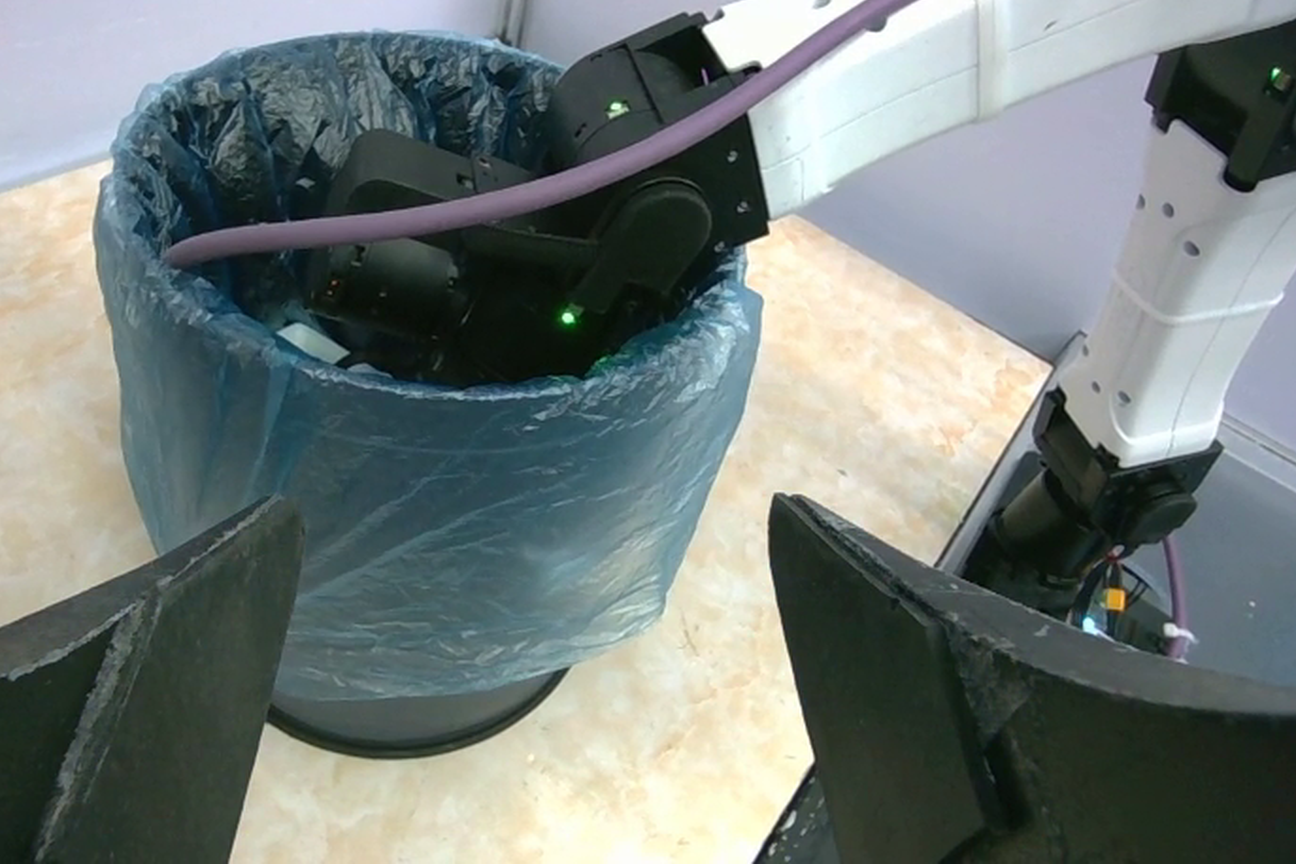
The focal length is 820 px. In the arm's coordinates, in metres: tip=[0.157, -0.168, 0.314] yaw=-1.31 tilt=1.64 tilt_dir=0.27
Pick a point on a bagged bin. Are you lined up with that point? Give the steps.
Bagged bin: at (500, 500)
Where the gripper would land if lowered straight down: below the image
Gap right in the image: about 0.001 m
Gap up in the image: about 0.064 m
Image right, in the arm's axes = (cos(yaw), sin(yaw)) = (cos(-1.31), sin(-1.31)) = (0.258, -0.966)
Image up, in the arm's axes = (-sin(yaw), cos(yaw)) = (0.966, 0.258)
Move = gap right * image right + gap up * image up = 0.001 * (0.258, -0.966) + 0.064 * (0.966, 0.258) = (0.062, 0.016) m
New position = tip + move = (0.157, -0.168) + (0.062, 0.016) = (0.219, -0.152) m
Length of the move = sqrt(0.062^2 + 0.016^2) = 0.064 m
Lined up (within 0.02 m)? 0.064 >= 0.02, so no
